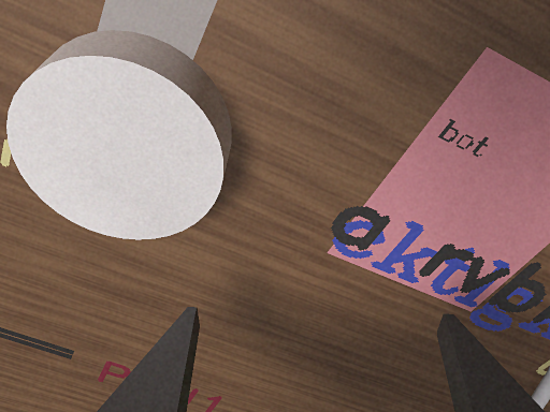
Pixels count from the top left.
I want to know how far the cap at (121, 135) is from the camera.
11.7 cm.
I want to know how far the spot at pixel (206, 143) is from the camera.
11.7 cm.
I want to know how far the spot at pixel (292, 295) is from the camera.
16.8 cm.
